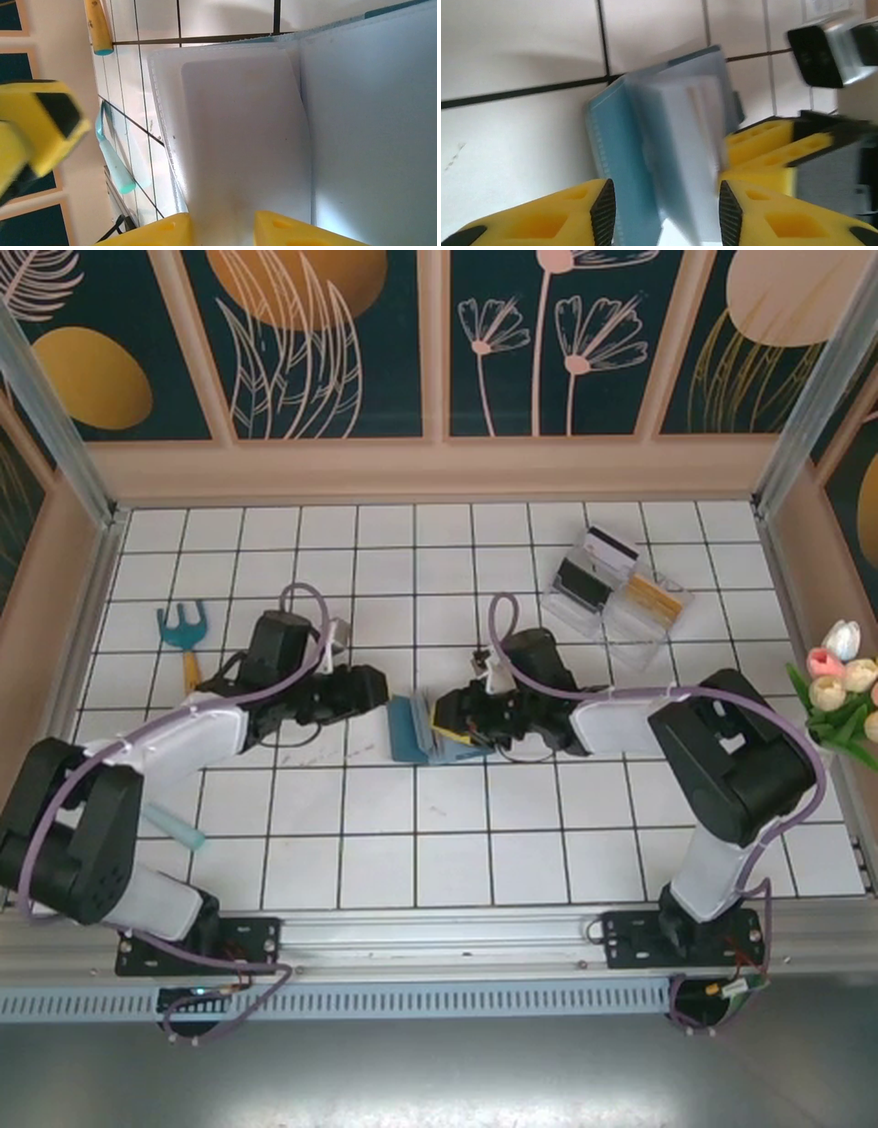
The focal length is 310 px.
Query: Please report the left/right offset of the holder near column 634, row 151 from the gripper.
Result: left by 1.8 centimeters
Query: Suppose you drive the end effector forward by 10 centimeters. Would you still come up short of the holder near column 634, row 151?
Result: no
